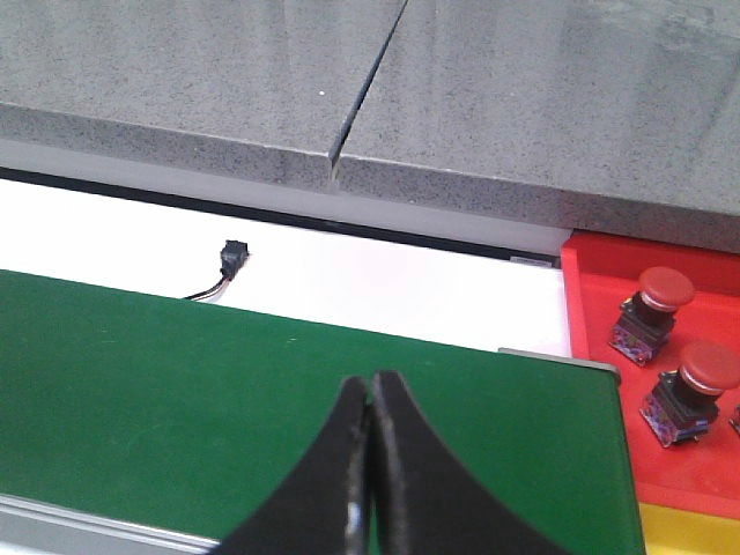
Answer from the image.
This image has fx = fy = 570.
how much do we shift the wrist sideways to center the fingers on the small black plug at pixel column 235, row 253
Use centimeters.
12.4 cm to the left
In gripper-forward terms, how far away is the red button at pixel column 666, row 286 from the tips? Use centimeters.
28.7 cm
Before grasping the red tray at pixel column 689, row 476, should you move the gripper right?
yes
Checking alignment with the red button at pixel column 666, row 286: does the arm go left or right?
right
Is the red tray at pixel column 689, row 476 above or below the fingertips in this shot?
below
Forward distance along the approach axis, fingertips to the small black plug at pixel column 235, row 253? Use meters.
0.385 m
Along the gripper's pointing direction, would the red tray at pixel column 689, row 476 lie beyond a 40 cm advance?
no
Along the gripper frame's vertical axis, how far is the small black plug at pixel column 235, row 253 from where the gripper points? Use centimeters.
10.0 cm down
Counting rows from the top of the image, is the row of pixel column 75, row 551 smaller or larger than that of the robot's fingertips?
larger
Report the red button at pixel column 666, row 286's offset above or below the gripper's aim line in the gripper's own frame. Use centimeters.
9.0 cm down
